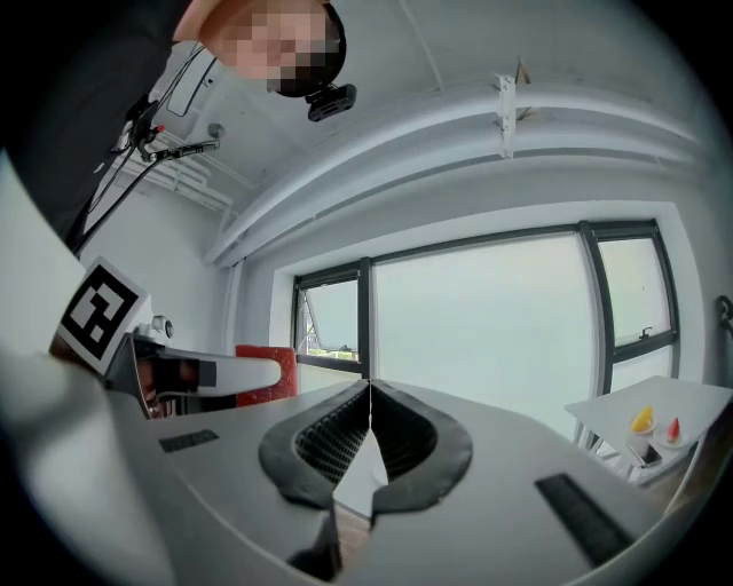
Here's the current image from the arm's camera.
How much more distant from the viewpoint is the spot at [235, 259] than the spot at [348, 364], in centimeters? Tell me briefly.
31.8 centimeters more distance.
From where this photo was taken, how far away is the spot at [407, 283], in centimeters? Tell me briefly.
Somewhere near 129.4 centimeters.
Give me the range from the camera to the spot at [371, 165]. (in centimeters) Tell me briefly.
79.0 centimeters, roughly.
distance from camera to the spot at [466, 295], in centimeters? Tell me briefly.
Roughly 107.7 centimeters.
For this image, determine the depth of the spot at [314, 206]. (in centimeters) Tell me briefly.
Estimated at 102.3 centimeters.
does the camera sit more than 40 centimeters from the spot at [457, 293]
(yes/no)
yes
